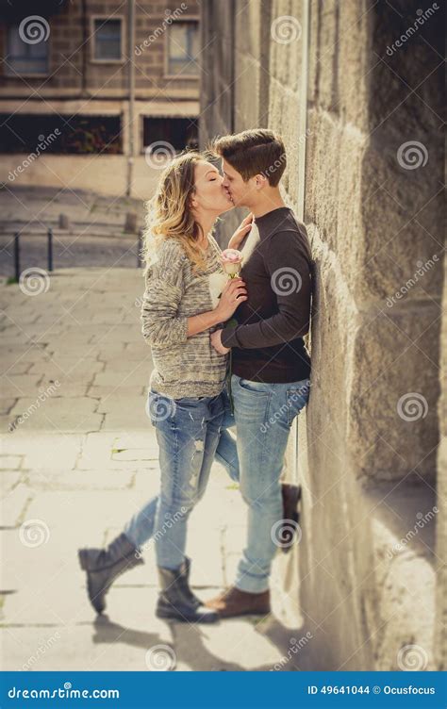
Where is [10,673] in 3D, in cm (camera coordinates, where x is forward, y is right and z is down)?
(342, -74, 111)

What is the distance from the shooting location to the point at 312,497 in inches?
137

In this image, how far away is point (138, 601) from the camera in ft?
13.3

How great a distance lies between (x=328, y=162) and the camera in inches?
121

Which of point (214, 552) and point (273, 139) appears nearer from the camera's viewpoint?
point (273, 139)

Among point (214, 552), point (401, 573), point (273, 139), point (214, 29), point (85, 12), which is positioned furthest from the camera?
point (85, 12)

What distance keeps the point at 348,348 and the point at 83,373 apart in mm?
5138

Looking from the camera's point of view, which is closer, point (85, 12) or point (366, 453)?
point (366, 453)

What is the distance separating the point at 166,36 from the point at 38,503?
84.2 ft

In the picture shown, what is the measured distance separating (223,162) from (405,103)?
1.15 meters

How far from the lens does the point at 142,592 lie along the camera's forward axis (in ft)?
13.5

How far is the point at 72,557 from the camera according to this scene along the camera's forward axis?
438 cm

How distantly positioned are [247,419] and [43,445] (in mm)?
2718

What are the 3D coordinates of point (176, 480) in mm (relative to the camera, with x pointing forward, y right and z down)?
(3662, -174, 470)

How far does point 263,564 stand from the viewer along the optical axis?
379 cm

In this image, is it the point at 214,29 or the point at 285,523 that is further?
the point at 214,29

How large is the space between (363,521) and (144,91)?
27.3 meters

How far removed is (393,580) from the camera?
233 cm

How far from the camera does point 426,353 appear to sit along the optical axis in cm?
253

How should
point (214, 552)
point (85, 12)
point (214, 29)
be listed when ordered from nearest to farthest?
point (214, 552)
point (214, 29)
point (85, 12)

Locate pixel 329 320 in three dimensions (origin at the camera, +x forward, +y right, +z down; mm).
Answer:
(3043, 329, -107)

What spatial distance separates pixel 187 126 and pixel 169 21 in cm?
301

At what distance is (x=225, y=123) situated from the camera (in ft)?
30.5
